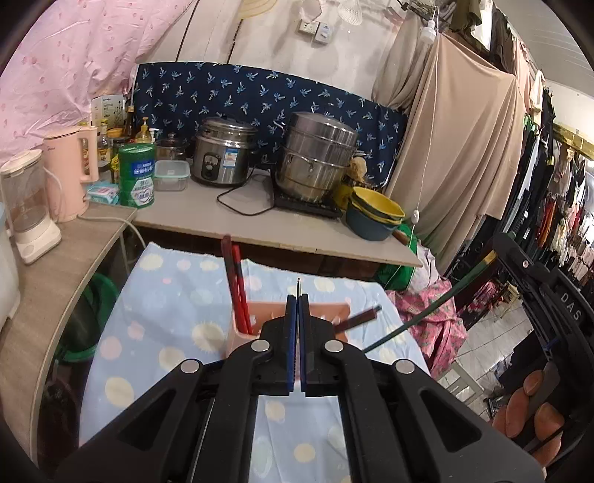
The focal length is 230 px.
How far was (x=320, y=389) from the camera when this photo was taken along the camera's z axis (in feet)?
0.215

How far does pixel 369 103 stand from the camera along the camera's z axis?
38.75 inches

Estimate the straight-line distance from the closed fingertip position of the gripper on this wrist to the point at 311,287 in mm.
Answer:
456

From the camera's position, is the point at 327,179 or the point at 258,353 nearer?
the point at 258,353

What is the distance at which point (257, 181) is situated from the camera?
103.6 centimetres

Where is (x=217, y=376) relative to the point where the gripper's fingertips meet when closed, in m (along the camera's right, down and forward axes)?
(-0.028, 0.013, -0.064)

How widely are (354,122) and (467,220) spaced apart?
2.827 feet

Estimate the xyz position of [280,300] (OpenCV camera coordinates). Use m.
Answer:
(-0.038, 0.134, 0.502)

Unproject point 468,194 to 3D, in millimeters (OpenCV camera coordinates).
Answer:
(988, -270, 1034)

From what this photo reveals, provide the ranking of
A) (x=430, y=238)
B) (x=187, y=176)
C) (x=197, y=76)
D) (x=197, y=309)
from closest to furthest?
(x=197, y=309) < (x=187, y=176) < (x=197, y=76) < (x=430, y=238)

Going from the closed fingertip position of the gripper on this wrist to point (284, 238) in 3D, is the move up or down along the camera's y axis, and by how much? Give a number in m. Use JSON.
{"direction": "up", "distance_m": 0.042}

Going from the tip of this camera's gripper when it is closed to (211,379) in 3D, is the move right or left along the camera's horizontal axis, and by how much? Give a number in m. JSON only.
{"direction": "left", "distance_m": 0.030}

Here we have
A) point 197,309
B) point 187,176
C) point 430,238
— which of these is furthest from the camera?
point 430,238

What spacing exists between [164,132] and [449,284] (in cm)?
172.6

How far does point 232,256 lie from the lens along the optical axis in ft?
0.868

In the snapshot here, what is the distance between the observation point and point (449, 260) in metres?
1.152

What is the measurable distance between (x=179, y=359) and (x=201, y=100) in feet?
3.470

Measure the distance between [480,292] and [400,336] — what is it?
2.617ft

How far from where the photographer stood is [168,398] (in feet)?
0.167

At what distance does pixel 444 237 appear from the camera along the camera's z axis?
1197 millimetres

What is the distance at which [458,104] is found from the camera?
2.727 ft

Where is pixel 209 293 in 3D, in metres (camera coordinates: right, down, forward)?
(-0.187, 0.111, 0.451)

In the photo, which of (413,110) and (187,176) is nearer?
(187,176)

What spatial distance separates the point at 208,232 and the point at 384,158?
36.55 inches

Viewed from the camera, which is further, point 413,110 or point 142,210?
point 413,110

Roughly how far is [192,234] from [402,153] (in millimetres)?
1040

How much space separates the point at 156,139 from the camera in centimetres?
87.3
